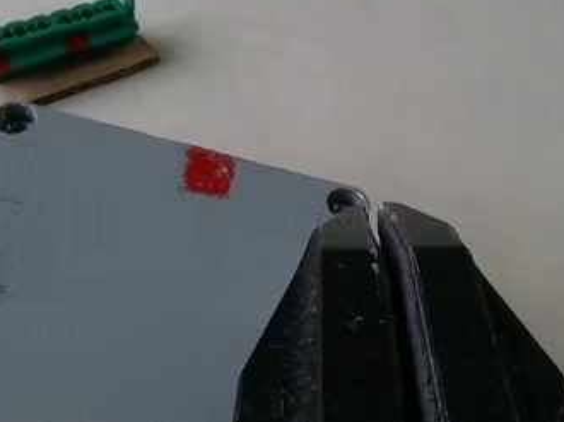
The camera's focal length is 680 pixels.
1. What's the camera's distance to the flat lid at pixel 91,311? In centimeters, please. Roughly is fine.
roughly 11 centimeters
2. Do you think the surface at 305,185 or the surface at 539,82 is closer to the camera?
the surface at 305,185
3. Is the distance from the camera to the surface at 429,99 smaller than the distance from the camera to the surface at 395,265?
no
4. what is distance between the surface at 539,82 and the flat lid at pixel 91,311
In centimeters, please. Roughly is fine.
roughly 19 centimeters
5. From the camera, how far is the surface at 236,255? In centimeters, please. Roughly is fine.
roughly 12 centimeters
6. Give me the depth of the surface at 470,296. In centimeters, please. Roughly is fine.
roughly 7 centimeters
